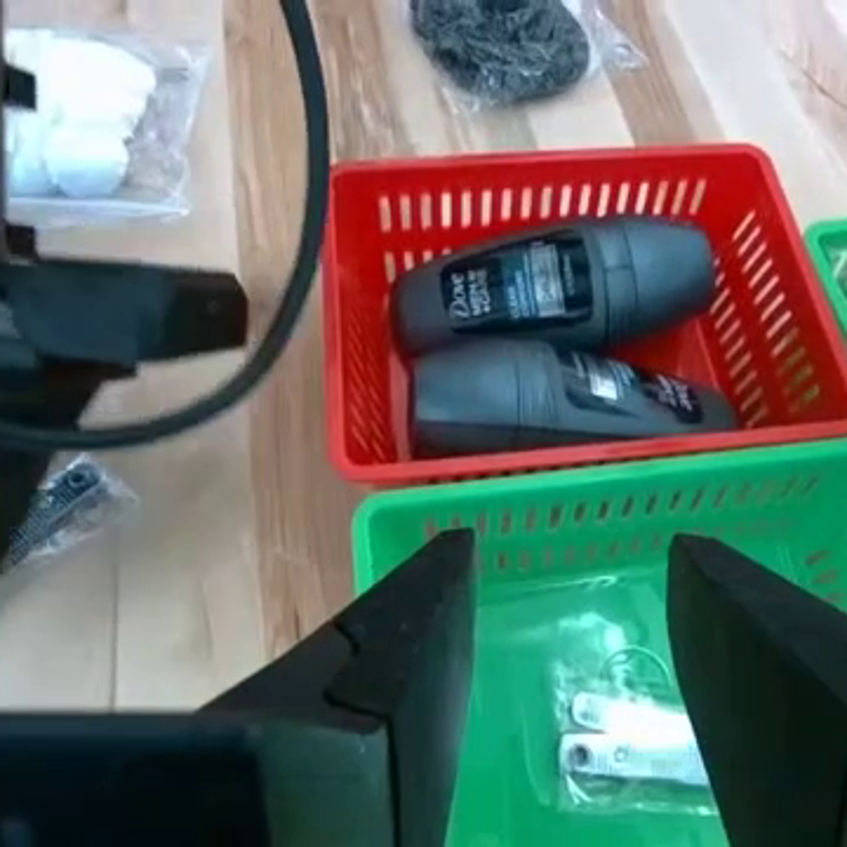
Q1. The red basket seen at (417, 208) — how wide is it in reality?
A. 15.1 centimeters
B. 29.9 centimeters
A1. A

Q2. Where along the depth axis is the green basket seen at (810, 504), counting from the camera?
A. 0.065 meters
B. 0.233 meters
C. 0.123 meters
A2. B

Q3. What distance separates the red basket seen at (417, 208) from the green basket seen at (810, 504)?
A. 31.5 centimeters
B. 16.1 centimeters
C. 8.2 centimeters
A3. B

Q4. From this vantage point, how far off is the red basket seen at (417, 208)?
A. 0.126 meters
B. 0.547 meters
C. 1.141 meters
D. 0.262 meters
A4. D

